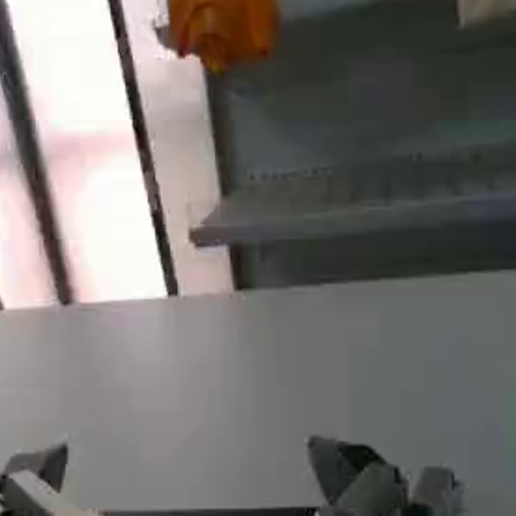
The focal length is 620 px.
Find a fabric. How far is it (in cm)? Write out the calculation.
Location: (221, 4)
Endpoints: (170, 26), (278, 13)
Size in pixels = √((278 - 170)² + (26 - 13)²) = 109 px
Actual size ≈ 18.4 cm
Depth = focal length × actual size / size in pixels = 620 × 18.4 / 109 = 104.7 cm
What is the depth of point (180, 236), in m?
1.835
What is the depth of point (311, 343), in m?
0.481
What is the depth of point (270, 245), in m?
1.516
